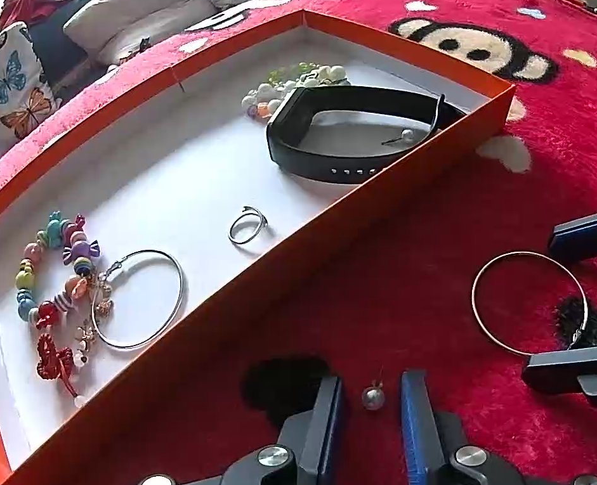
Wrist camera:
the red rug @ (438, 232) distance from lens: 6 in.
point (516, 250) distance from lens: 6 in.
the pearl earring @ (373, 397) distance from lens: 5 in.
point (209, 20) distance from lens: 16 in.
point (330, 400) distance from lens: 4 in.
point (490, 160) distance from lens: 7 in.
